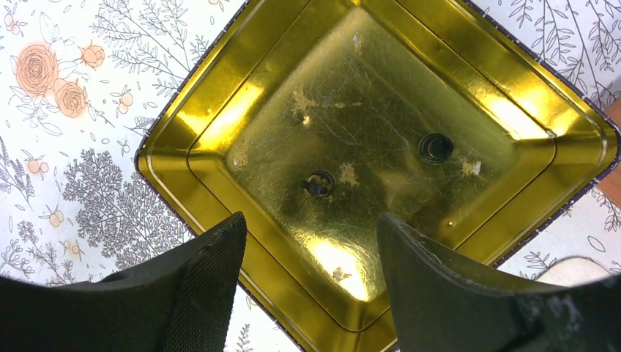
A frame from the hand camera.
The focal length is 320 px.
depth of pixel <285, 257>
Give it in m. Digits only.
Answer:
0.203
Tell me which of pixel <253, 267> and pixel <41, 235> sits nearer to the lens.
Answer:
pixel <253, 267>
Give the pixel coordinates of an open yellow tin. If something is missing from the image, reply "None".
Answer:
<220, 117>
